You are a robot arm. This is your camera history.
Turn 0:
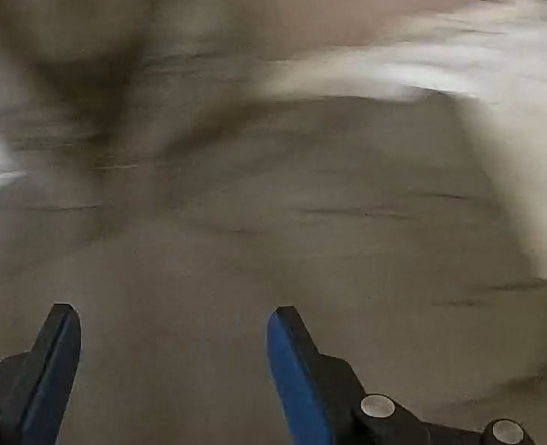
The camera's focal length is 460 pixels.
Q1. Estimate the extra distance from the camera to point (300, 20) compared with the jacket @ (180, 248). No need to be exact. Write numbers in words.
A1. Eighteen centimetres

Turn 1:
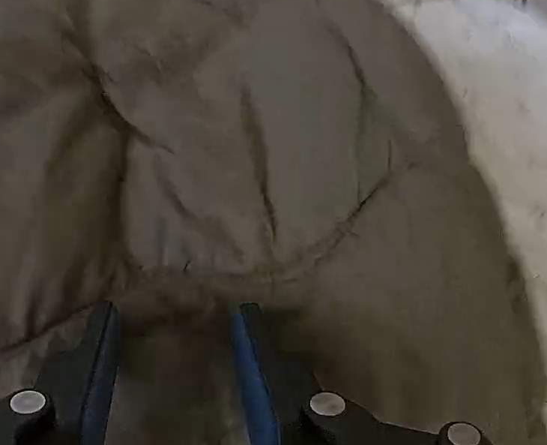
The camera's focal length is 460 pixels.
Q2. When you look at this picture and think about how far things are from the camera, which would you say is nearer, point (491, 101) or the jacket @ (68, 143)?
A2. The jacket @ (68, 143)

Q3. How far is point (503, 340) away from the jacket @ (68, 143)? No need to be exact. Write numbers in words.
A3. Sixteen centimetres

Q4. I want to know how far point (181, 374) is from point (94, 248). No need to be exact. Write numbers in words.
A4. Five centimetres

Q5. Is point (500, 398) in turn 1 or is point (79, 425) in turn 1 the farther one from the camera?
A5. Point (500, 398) in turn 1

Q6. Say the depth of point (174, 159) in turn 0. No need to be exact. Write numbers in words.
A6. Thirty-two centimetres

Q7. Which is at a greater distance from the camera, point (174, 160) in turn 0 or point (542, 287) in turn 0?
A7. Point (174, 160) in turn 0

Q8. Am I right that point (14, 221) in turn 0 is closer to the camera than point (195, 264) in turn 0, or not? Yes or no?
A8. No

